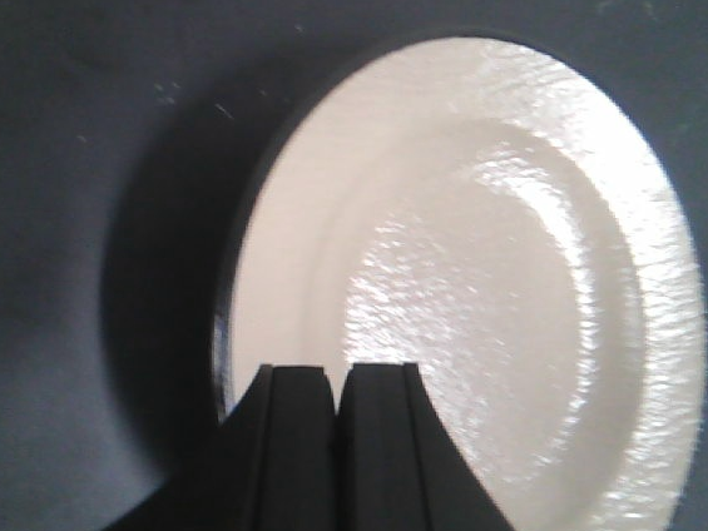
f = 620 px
camera range to the point at column 530, row 291: 260mm
the point at column 208, row 520 camera range: 68mm
depth of the point at column 654, row 405: 270mm
the point at column 85, row 506 z distance from camera: 198mm
less depth (the point at column 293, row 19 vs the point at column 78, row 336): the point at column 78, row 336
measured depth of the point at column 216, row 228: 221mm
